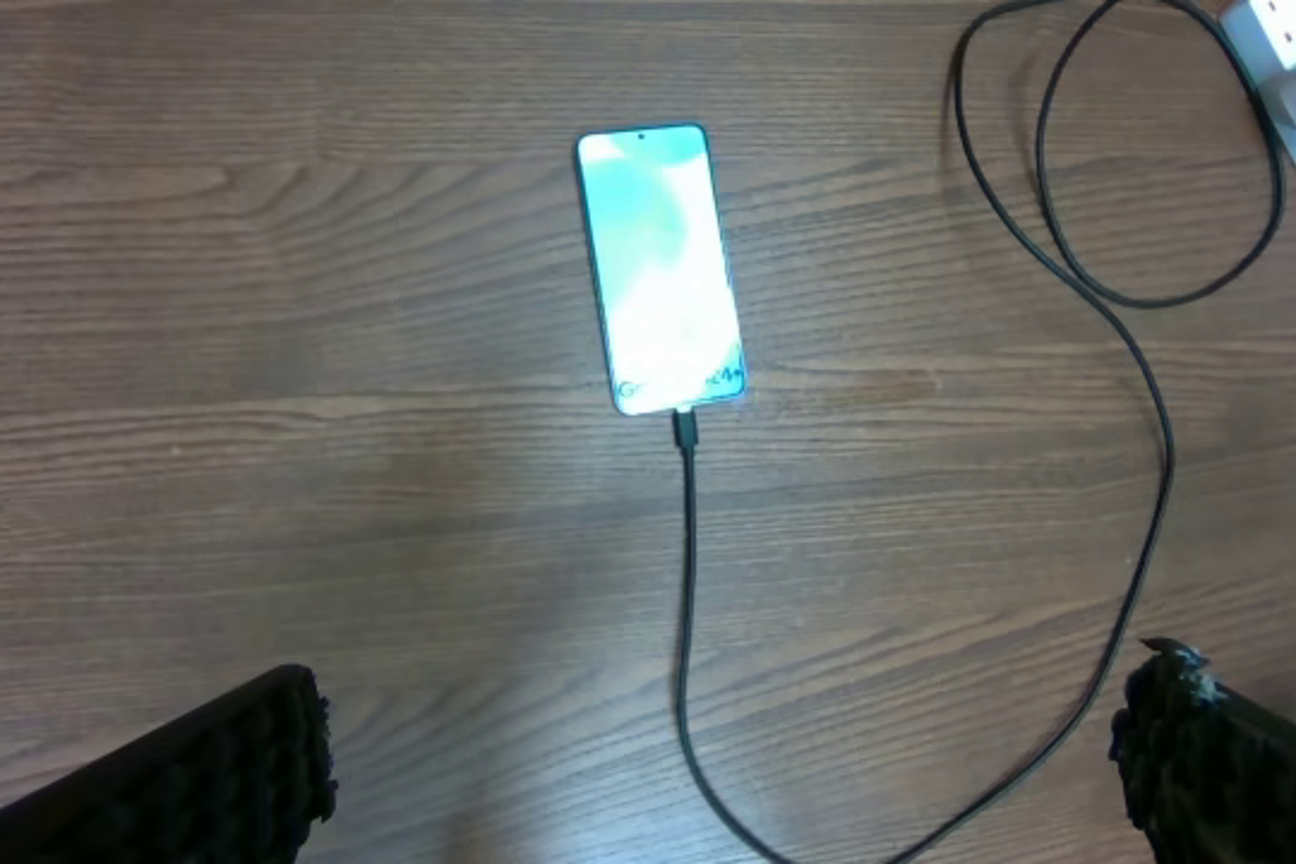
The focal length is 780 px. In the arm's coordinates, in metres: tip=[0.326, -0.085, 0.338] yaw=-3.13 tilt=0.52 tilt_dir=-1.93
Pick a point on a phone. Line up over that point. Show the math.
Phone: at (644, 166)
Spot straight below the gripper: (569, 509)
Error right in the image ~ 0.037 m
Error up in the image ~ 0.193 m
Image right, in the arm's axes = (cos(yaw), sin(yaw)) = (cos(-3.13), sin(-3.13)) = (-1.000, -0.012)
Image up, in the arm's axes = (-sin(yaw), cos(yaw)) = (0.012, -1.000)
Move = error right * image right + error up * image up = 0.037 * (-1.000, -0.012) + 0.193 * (0.012, -1.000) = (-0.035, -0.193) m
Target = tip + move = (0.326, -0.085) + (-0.035, -0.193) = (0.291, -0.278) m
Distance to move = sqrt((-0.035)**2 + (-0.193)**2) = 0.196 m
Already lined up (within 0.02 m)? 0.196 >= 0.02, so no
